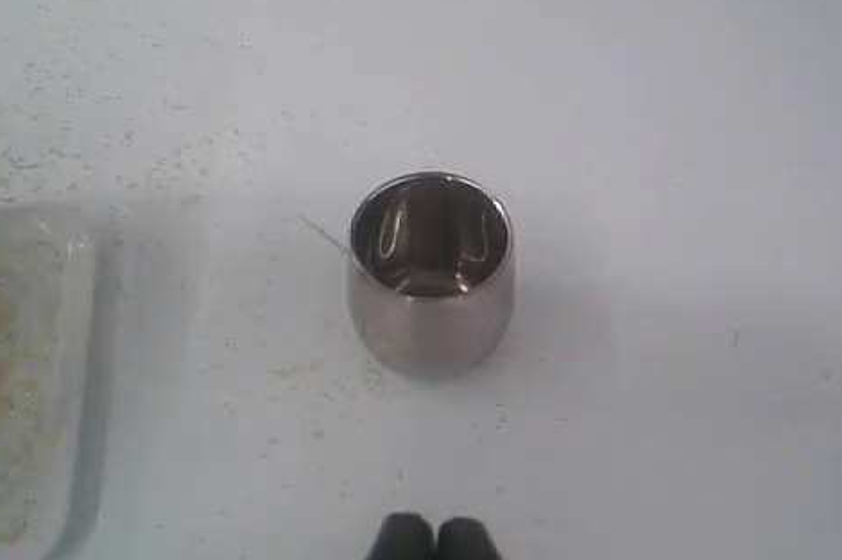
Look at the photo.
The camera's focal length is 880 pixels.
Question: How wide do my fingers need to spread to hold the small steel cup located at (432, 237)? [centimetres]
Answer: 6.7

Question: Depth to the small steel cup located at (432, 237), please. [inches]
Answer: 15.9

